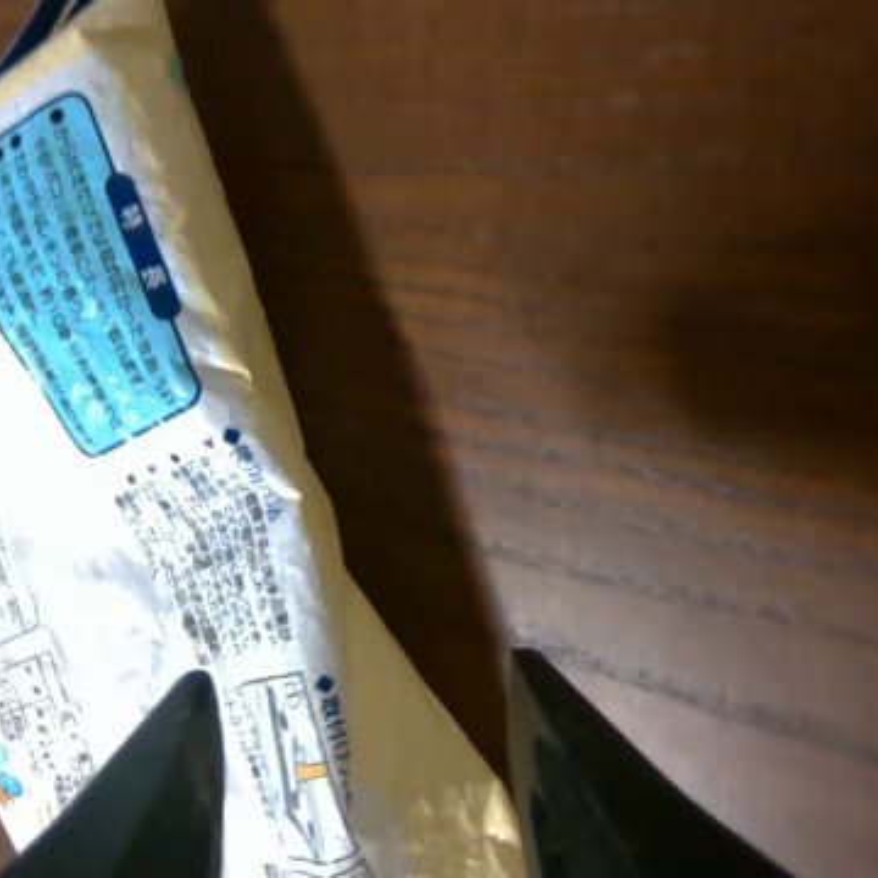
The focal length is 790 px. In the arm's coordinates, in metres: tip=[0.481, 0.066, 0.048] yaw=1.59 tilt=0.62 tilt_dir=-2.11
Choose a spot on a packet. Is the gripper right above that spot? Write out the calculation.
Packet: pixel (30, 315)
Going straight down, the gripper lands at: (508, 594)
Offset right in the picture ≈ -0.076 m
Offset up in the picture ≈ 0.050 m
Picture right, in the arm's axes = (cos(yaw), sin(yaw)) = (cos(1.59), sin(1.59)) = (-0.019, 1.000)
Picture up, in the arm's axes = (-sin(yaw), cos(yaw)) = (-1.000, -0.019)
Move = offset right · picture right + offset up · picture up = -0.076 · (-0.019, 1.000) + 0.050 · (-1.000, -0.019) = (-0.049, -0.077) m
Goal = tip + move = (0.481, 0.066) + (-0.049, -0.077) = (0.432, -0.011) m
Length of the move = √((-0.049)² + (-0.077)²) = 0.091 m
Lined up (within 0.02 m)? 0.091 ≥ 0.02, so no
